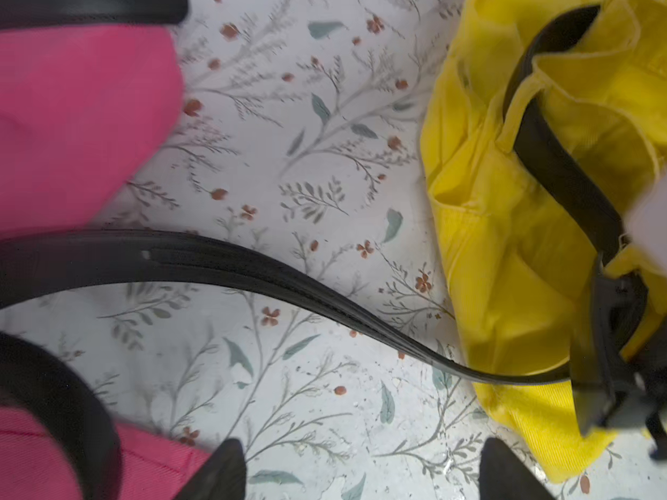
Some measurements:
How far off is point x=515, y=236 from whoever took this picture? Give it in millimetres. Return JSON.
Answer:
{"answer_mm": 216}
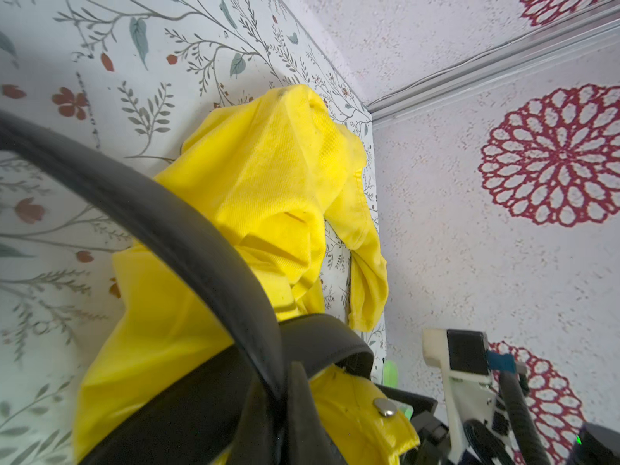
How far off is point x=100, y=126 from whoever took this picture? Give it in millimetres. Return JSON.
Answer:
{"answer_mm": 137}
